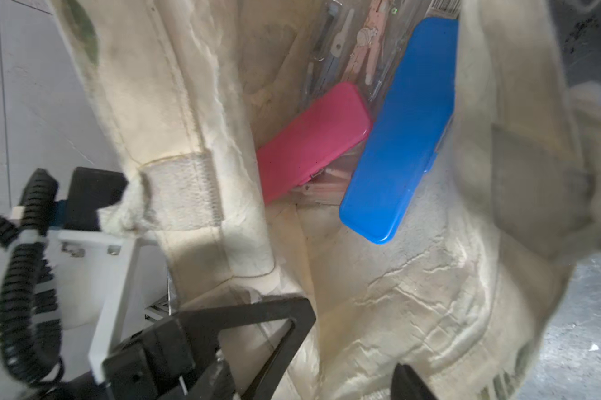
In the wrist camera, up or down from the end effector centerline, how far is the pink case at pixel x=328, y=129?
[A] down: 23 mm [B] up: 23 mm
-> [B] up: 23 mm
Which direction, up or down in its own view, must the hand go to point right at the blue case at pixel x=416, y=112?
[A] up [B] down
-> [A] up
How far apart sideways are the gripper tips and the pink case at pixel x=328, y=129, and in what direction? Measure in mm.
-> Right: 7 mm.
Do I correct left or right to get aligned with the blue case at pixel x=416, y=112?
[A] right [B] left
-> [A] right
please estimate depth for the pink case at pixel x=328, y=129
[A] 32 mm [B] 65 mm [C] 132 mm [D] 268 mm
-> [D] 268 mm
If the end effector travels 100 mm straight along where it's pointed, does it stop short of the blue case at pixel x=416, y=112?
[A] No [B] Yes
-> [B] Yes
